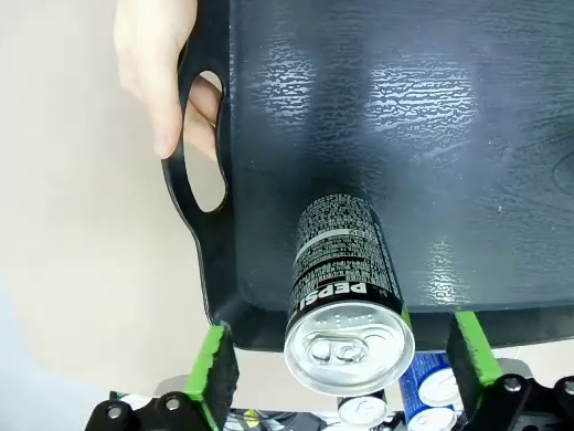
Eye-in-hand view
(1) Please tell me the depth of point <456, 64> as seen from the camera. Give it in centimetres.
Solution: About 26.0 centimetres.
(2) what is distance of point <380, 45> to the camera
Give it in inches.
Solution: About 10.3 inches.
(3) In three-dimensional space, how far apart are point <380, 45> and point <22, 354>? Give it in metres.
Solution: About 2.352 metres.
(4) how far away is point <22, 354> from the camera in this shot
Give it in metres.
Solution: About 1.796 metres.
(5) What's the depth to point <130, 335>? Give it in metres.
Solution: About 0.518 metres.
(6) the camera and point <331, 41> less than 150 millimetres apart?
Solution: No.
